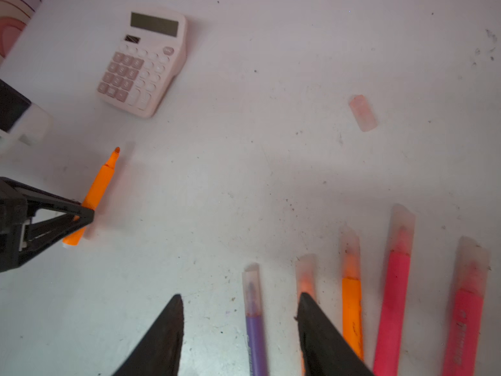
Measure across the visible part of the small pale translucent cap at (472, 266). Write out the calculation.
Physical size: about 4.3 cm
Opposite edges: (470, 291), (475, 241)
Apparent size = sqrt((475 - 470)^2 + (291 - 241)^2) = 50 px
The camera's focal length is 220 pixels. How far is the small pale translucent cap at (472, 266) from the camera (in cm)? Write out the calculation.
Depth = focal length * physical size / apparent size = 220 * 4.3 / 50 = 18.9 cm
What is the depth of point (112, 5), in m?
0.43
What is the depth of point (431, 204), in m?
0.20
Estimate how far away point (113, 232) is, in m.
0.27
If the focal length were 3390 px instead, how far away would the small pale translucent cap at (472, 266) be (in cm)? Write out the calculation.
Depth = focal length * physical size / apparent size = 3390 * 4.3 / 50 = 291.5 cm
